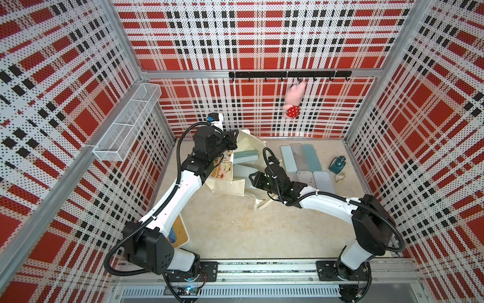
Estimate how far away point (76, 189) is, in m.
0.59
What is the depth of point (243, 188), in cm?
75.2
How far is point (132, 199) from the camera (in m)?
0.87
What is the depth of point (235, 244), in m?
0.82
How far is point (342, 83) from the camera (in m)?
0.98
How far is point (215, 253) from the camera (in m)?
0.80
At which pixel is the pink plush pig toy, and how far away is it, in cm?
(293, 95), 93.3 cm
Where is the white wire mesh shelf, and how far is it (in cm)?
(115, 145), 69.4 cm
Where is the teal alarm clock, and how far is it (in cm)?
(337, 164), 100.0 cm
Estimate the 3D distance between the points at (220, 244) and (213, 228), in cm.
8.1
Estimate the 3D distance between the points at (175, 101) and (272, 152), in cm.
68.2
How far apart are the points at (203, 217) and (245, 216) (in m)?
0.21
